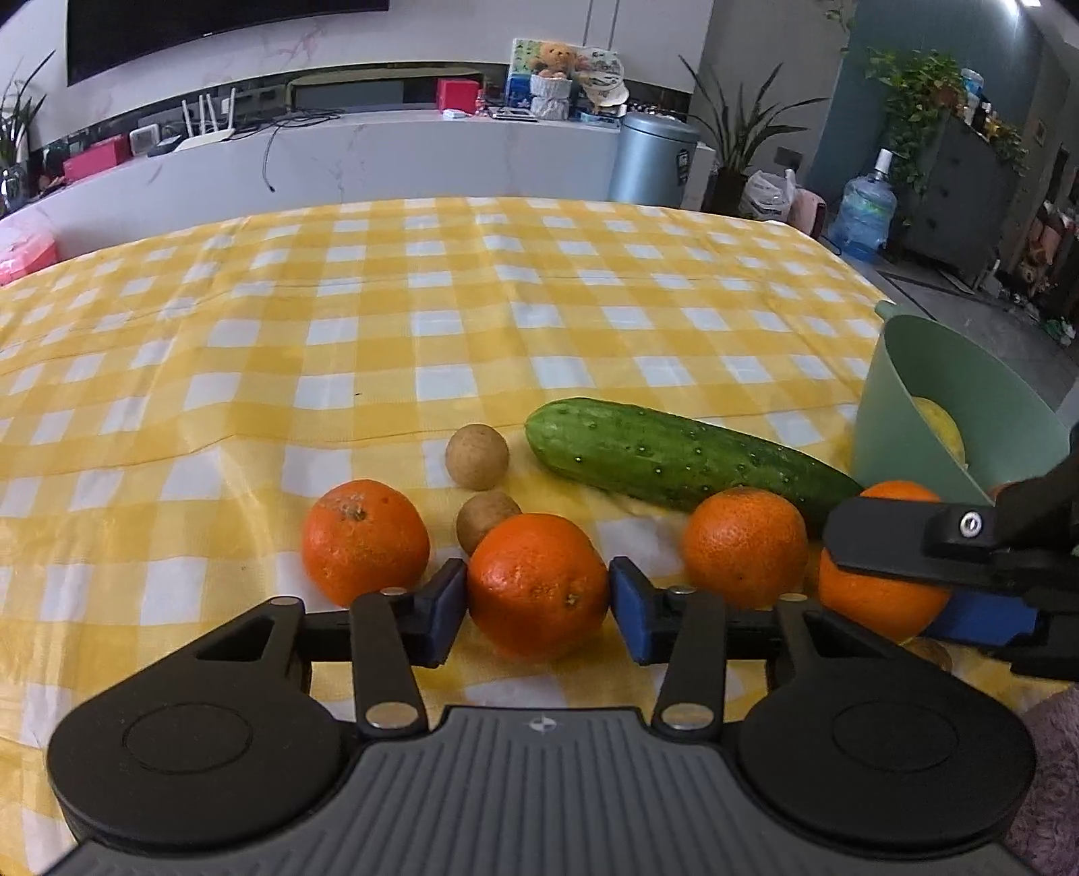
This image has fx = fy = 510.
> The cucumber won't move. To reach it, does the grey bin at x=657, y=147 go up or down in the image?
Down.
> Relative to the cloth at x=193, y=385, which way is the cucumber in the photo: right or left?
Right.
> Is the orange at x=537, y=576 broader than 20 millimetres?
Yep.
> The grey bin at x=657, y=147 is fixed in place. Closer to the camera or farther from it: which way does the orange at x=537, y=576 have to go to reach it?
Farther.
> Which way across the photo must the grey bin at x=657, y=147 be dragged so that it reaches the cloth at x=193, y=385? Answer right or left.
Left.
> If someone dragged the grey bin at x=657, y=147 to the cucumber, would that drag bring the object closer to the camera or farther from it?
Closer.
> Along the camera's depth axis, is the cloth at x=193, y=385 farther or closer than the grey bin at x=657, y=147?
Closer.
